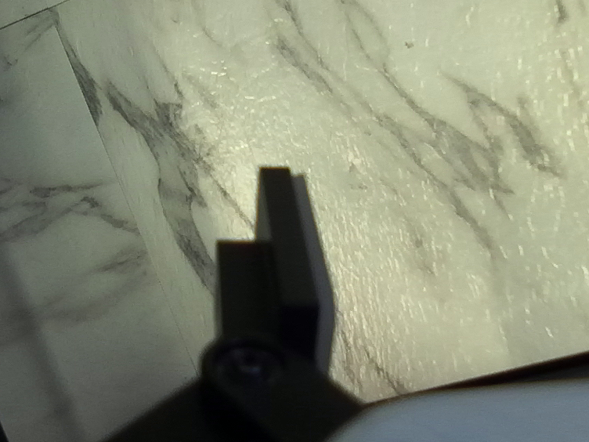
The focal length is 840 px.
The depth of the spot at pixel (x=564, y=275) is 521 mm.
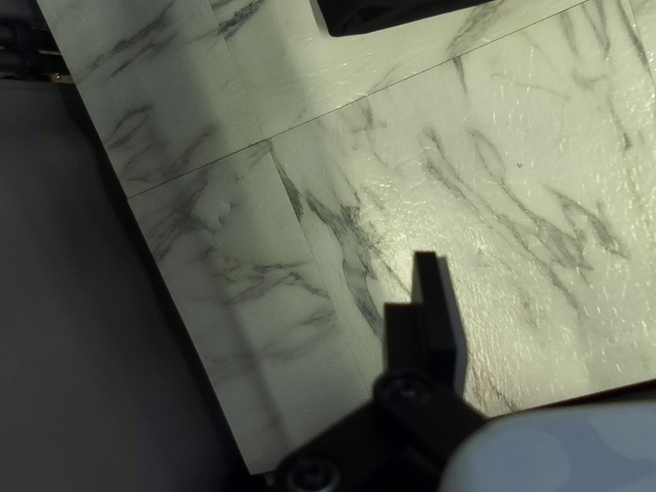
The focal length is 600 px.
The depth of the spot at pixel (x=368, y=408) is 103 mm.
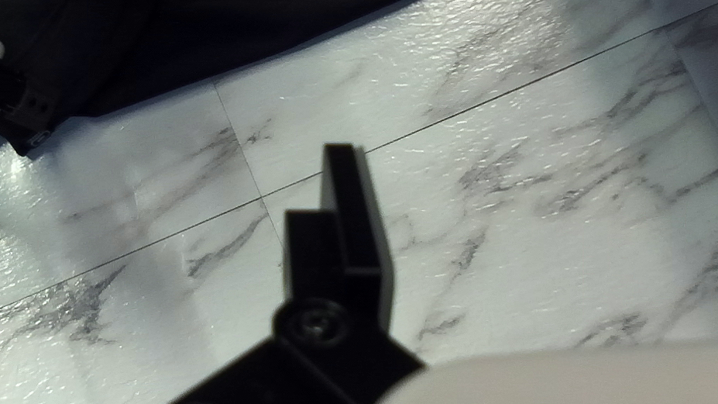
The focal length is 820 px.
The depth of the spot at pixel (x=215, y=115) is 579 mm.
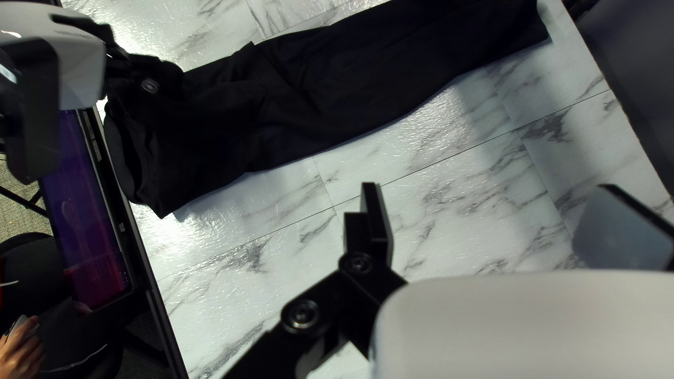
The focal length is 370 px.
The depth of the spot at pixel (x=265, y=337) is 93 mm.
